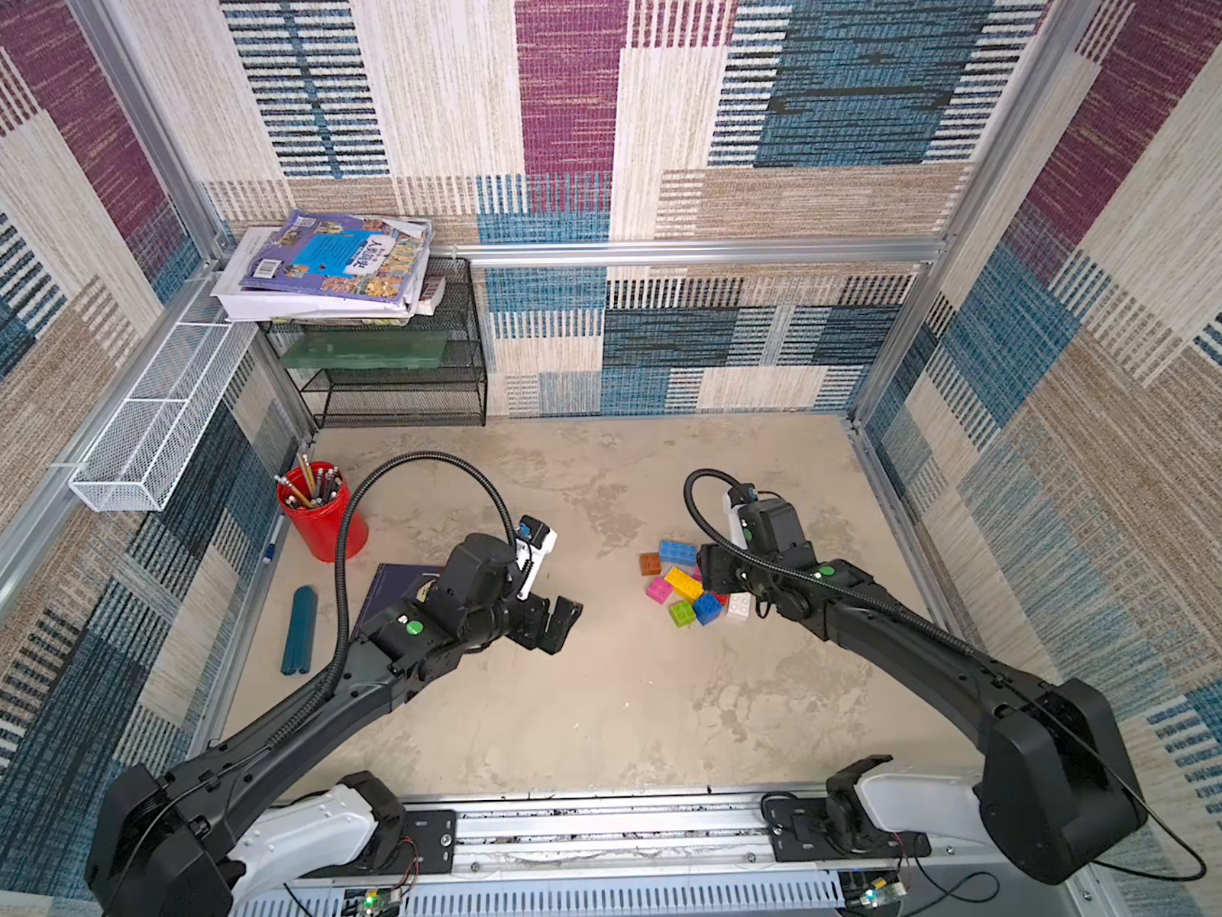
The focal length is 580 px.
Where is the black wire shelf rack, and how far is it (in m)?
(430, 366), 0.962 m
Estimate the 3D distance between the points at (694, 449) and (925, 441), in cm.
41.6
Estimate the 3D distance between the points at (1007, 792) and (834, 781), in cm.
30.0
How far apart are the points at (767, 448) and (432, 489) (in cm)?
68.8
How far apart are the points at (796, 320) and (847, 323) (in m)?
0.099
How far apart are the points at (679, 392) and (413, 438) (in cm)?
56.9
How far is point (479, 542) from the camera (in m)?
0.611
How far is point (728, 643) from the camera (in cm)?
92.2
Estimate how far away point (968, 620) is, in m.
0.965
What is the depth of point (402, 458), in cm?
62.2
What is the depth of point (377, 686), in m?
0.502
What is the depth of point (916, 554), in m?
1.076
